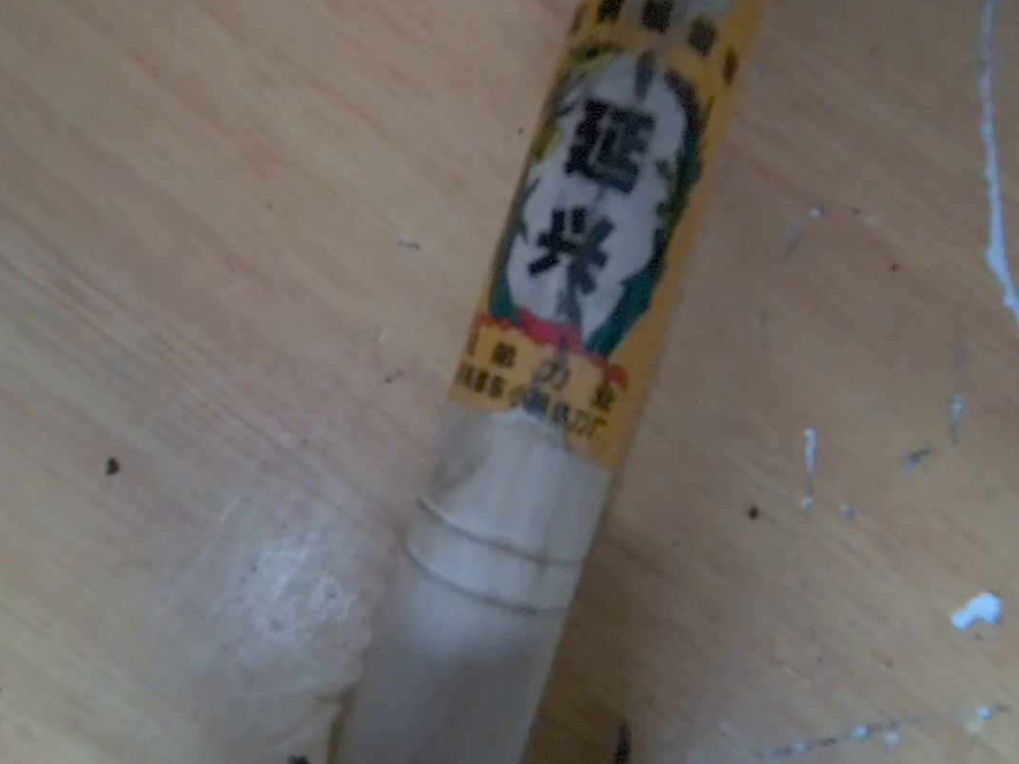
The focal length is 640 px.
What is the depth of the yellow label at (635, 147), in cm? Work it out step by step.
Actual size ≈ 2.1 cm
Opposite edges: (540, 116), (703, 169)
Size in pixels = √((703 − 540)² + (169 − 116)²) = 171 px
Depth = focal length × actual size ÷ size in pixels = 640 × 2.1 ÷ 171 = 7.9 cm
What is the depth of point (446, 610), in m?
0.082
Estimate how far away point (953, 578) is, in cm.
9.6
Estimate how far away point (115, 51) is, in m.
0.096
